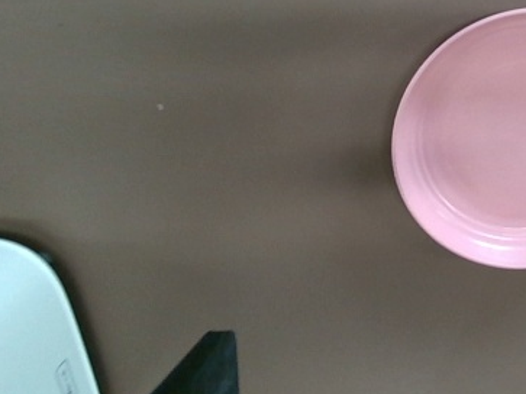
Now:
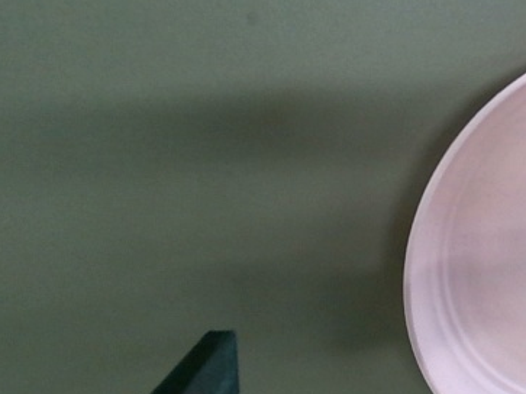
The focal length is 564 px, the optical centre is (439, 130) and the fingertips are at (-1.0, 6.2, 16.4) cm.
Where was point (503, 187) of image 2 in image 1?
[456, 93]
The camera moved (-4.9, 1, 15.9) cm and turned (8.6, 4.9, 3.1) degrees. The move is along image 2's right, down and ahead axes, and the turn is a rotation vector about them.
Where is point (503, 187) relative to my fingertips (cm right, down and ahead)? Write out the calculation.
Same point in image 1: (456, 93)
Lens distortion: small
With the camera's turn undone = (456, 93) rotated by (-8.6, -4.9, -3.1) degrees = (408, 178)
Parallax in x = 408 - 503 = -95 px
Pixels from centre = 408 - 439 = -31 px
Depth = (focal length * move right - pixels from centre * move ahead) / parallax = (564 * (-4.9) - (-31) * 15.9) / (-95) = (-2763.6 - (-492.9)) / (-95) = -2270.7 / (-95) = 23.9 cm
Right of the camera = (x - centre x) * depth / focal length = (503 - 439) * 23.9 / 564 = 2.7 cm
Down from the camera = (y - centre y) * depth / focal length = (187 - 130) * 23.9 / 564 = 2.4 cm
Offset = (right, down, depth) - fingertips = (2.7, 2.4, 23.9) - (-1.0, 6.2, 16.4) = (3.7, -3.8, 7.5) cm
Between the fingers? no
